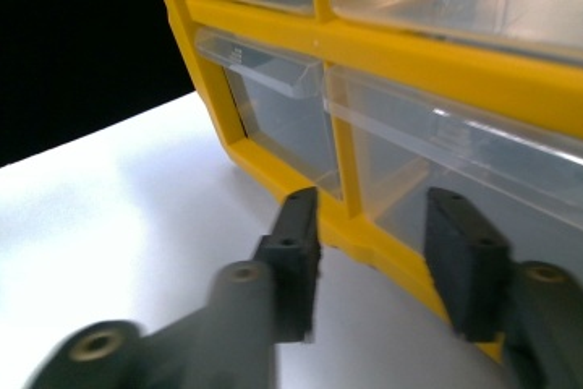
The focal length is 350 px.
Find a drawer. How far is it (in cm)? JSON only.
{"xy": [274, 76], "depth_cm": 14.8}
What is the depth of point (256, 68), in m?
0.158
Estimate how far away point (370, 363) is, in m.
0.150
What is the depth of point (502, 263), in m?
0.072
